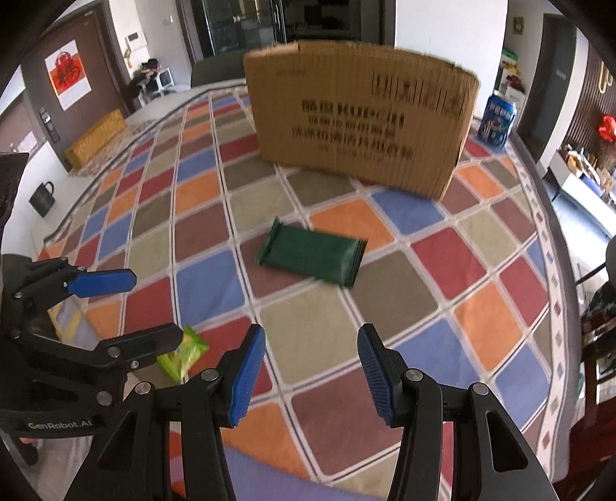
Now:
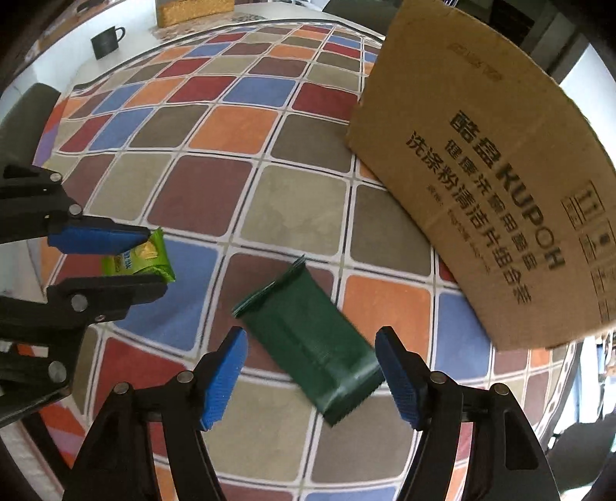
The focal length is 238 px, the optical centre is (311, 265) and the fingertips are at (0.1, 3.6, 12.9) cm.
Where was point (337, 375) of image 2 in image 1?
[335, 257]
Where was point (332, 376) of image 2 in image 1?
[333, 259]
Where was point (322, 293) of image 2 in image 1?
[299, 229]
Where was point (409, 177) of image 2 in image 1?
[306, 151]
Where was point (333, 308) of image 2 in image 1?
[309, 232]
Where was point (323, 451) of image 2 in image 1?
[364, 311]
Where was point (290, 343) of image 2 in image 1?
[298, 258]
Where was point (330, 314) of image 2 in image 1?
[310, 235]
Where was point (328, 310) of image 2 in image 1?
[308, 234]
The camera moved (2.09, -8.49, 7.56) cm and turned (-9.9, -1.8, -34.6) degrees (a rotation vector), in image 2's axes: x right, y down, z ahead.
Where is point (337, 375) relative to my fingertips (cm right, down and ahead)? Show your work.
Same point in image 1: (335, 257)
Lens distortion: small
Corrected for the turn = (335, 257) rotated by (9.9, 1.8, 34.6) degrees = (355, 235)
Parallax in y = 235 - 375 = -140 px
Pixels from centre = 235 - 265 = -30 px
Depth = (focal length * move down - pixels from centre * move ahead) / parallax = (238 * (-8.49) - (-30) * 7.56) / (-140) = (-2020.62 - (-226.8)) / (-140) = -1793.82 / (-140) = 12.8 cm
Right of the camera ≈ 1.5 cm
Down from the camera ≈ 6.5 cm
From the fingertips = (right, down, depth) - fingertips = (1.5, 6.5, 12.8) - (0.1, 3.6, 12.9) = (1.4, 2.9, -0.1) cm
Would closing now pinch that exact spot? no
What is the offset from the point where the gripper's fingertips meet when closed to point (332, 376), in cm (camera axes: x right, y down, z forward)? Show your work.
Same point in image 1: (333, 259)
Lens distortion: small
Corrected for the turn = (333, 259) rotated by (9.9, 1.8, 34.6) degrees = (352, 236)
Parallax in y = 236 - 376 = -140 px
Pixels from centre = 236 - 265 = -29 px
Depth = (focal length * move down - pixels from centre * move ahead) / parallax = (238 * (-8.49) - (-29) * 7.56) / (-140) = (-2020.62 - (-219.24)) / (-140) = -1801.38 / (-140) = 12.9 cm
Right of the camera ≈ 1.3 cm
Down from the camera ≈ 6.5 cm
From the fingertips = (right, down, depth) - fingertips = (1.3, 6.5, 12.9) - (0.1, 3.6, 12.9) = (1.2, 2.9, 0.0) cm
Would closing now pinch that exact spot? no
